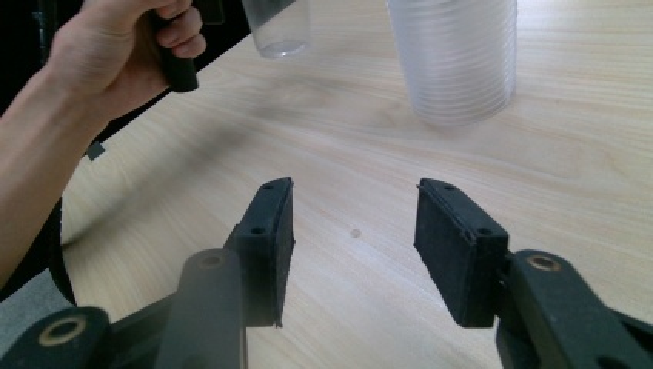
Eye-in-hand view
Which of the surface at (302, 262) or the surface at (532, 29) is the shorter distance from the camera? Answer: the surface at (302, 262)
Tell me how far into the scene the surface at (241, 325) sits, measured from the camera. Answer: 2.1 inches
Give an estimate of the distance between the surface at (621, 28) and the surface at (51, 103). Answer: 15.3 inches
